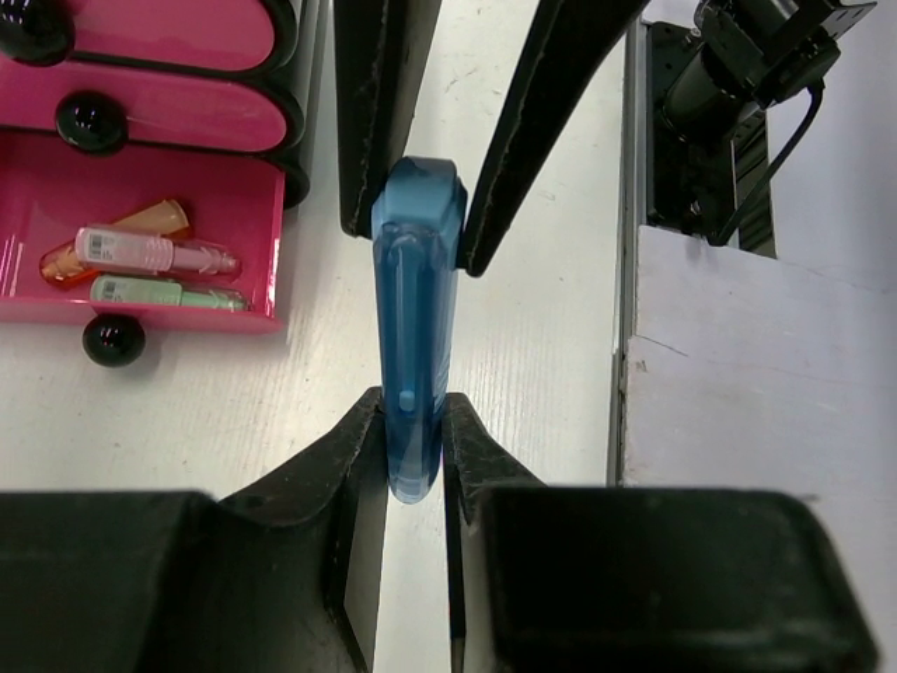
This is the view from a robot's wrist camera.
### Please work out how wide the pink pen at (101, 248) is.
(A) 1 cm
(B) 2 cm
B

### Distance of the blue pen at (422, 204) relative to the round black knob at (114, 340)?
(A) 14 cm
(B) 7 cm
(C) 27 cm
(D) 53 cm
C

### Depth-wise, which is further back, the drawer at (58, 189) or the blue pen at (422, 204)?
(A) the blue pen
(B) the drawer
B

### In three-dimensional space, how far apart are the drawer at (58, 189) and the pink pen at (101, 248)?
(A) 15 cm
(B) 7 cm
B

